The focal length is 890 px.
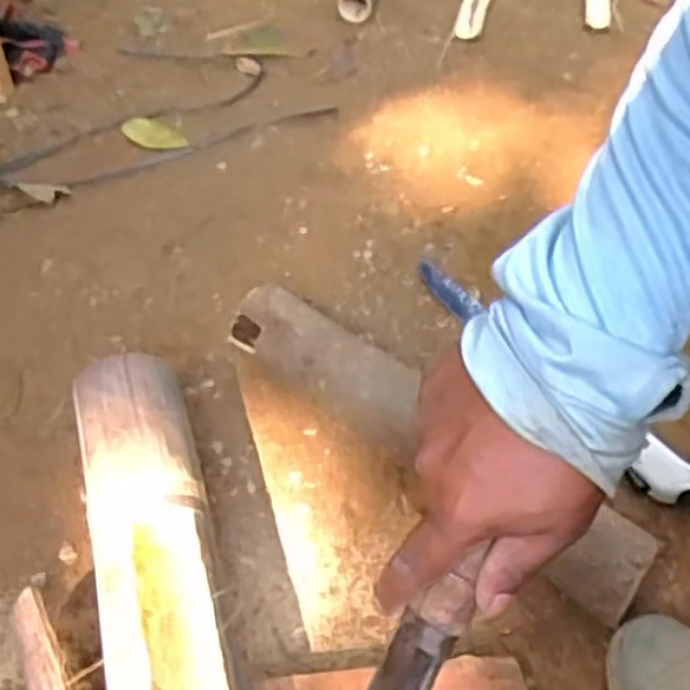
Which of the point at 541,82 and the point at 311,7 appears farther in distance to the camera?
the point at 311,7

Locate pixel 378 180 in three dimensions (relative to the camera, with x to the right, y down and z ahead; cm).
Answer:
(4.2, -20.6, 111.3)

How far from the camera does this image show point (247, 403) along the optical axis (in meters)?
0.817

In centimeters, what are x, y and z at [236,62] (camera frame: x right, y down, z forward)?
(-16.4, -42.9, 135.4)

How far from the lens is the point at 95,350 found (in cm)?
87.0

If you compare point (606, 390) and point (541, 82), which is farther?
point (541, 82)

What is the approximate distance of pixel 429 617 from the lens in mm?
412

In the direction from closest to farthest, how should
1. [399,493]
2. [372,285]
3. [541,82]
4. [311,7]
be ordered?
[399,493]
[372,285]
[541,82]
[311,7]

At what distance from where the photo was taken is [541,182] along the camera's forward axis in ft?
3.627

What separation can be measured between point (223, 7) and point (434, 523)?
1.317 m

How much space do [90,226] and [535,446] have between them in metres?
0.782

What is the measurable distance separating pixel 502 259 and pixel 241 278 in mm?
589

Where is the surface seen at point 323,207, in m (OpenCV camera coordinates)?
(-0.026, -0.164, 1.065)

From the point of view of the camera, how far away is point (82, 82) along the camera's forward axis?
1.309 m

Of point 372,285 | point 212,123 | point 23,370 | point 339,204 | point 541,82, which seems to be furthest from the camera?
point 541,82

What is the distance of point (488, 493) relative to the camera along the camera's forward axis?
377mm

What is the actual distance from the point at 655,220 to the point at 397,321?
1.793ft

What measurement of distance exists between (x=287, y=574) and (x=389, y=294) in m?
0.343

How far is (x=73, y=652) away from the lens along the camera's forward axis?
25.61 inches

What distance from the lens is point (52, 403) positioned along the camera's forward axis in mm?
812

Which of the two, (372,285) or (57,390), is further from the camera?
(372,285)

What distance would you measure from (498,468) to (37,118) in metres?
1.033

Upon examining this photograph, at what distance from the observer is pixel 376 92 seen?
1310 millimetres
